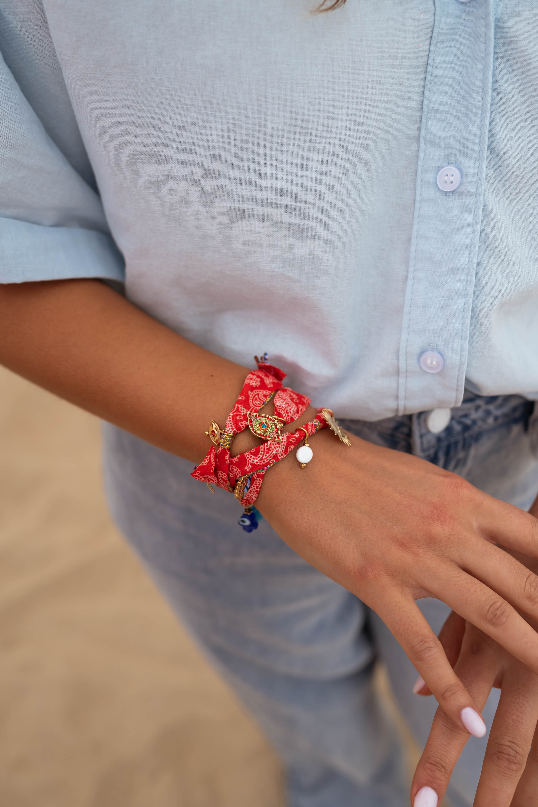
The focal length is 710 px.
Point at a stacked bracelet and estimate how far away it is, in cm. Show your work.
Pixel: (263, 428)
Endpoints: (225, 489), (292, 390)
Size in the image = √((292 - 225)² + (489 - 390)²) = 120 px
True size ≈ 5.4 cm
Distance from the camera = focal length · true size / size in the image = 710 · 5.4 / 120 = 32.0 cm
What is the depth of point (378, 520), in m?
0.298
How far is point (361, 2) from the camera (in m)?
0.294
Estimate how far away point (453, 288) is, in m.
0.318
